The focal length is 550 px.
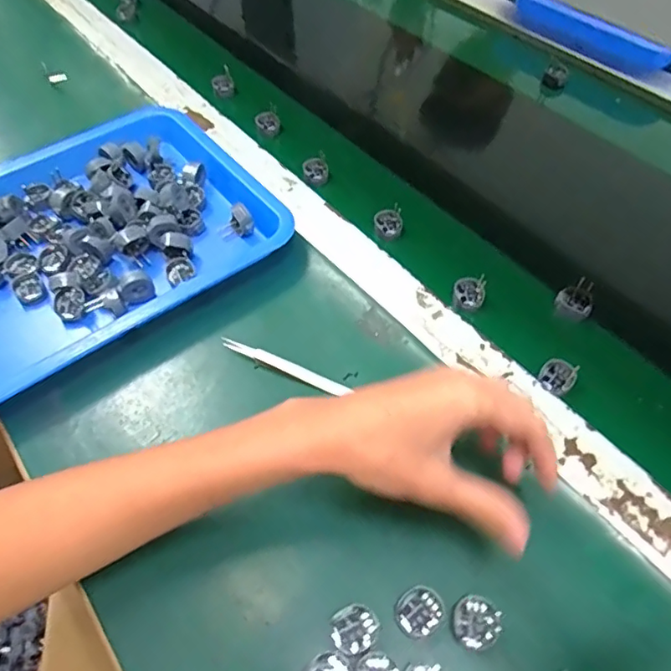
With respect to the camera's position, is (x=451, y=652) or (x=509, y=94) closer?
(x=451, y=652)

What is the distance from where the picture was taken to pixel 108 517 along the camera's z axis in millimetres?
289

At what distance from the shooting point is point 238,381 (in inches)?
16.97

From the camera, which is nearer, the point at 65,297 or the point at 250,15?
the point at 65,297

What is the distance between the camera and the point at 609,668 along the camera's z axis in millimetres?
308

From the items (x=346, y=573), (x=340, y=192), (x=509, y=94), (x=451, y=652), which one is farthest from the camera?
(x=509, y=94)

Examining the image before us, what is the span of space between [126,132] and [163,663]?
1.635ft

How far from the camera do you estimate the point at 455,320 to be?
464 mm

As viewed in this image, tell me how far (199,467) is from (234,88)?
549mm

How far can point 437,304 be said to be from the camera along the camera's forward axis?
1.548 ft

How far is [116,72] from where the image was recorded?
709 millimetres

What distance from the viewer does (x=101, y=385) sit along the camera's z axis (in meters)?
0.433

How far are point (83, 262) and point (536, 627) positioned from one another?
44.8cm

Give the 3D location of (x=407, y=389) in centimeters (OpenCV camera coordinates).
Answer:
(4.0, 3.1, 31.1)

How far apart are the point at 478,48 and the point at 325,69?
382 mm

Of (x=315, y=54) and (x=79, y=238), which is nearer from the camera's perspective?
(x=79, y=238)

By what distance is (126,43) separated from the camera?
743 mm

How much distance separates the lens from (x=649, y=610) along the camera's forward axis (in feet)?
1.063

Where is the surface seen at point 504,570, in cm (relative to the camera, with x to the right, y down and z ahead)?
(10.6, 14.7, 34.1)

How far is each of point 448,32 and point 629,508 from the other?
4.071 feet

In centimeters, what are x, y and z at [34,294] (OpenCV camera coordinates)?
(-26.2, -3.5, 47.2)

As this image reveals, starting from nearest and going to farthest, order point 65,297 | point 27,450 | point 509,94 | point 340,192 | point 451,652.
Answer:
point 451,652 < point 27,450 < point 65,297 < point 340,192 < point 509,94

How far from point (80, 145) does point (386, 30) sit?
3.543 ft
